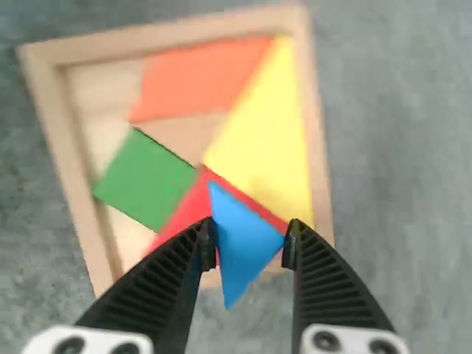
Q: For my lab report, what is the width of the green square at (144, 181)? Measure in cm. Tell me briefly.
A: The breadth of the green square at (144, 181) is about 3.5 cm.
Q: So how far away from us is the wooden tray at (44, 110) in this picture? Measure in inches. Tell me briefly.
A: The wooden tray at (44, 110) sits 5.6 in from the camera.
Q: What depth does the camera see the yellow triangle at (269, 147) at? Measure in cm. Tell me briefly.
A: Relative to the camera, the yellow triangle at (269, 147) sits at a depth of 15.7 cm.
